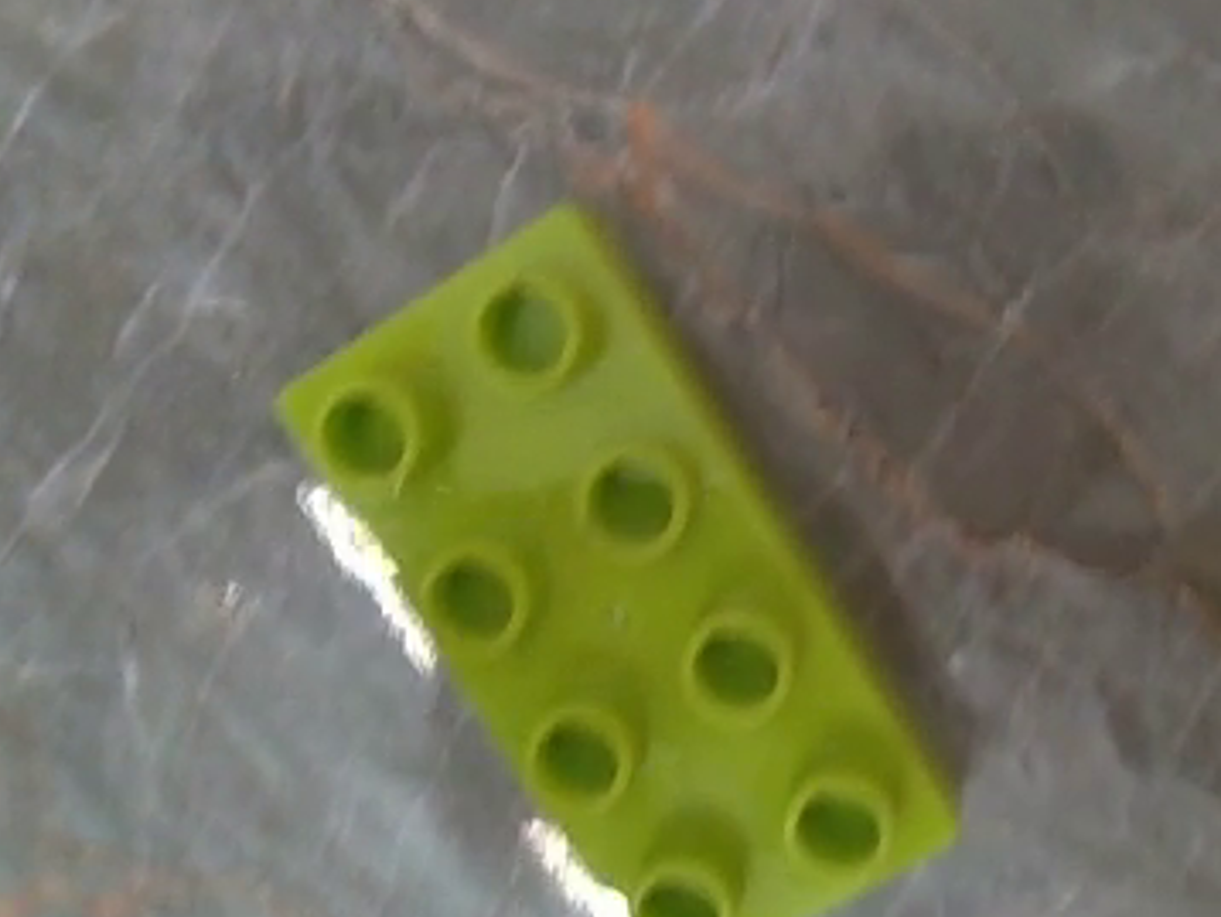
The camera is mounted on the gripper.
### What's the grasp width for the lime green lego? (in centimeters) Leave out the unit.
3.1

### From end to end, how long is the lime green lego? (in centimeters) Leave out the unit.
6.2

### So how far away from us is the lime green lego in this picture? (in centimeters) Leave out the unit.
11.3

